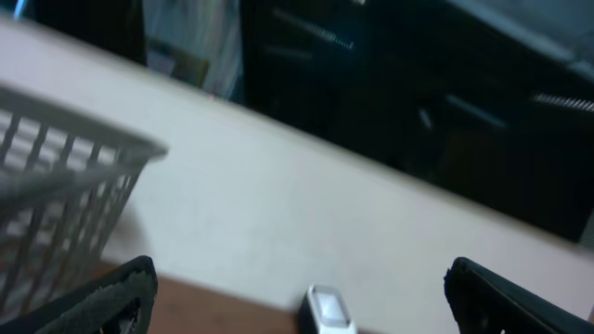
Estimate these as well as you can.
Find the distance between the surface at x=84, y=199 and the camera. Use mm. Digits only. 253
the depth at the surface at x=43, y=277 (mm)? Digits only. 256
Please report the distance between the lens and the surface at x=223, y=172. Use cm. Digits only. 61.9
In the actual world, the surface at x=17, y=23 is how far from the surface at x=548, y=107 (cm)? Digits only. 113.6
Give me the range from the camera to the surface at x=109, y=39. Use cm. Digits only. 56.8
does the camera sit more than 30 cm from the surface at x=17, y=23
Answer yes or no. yes
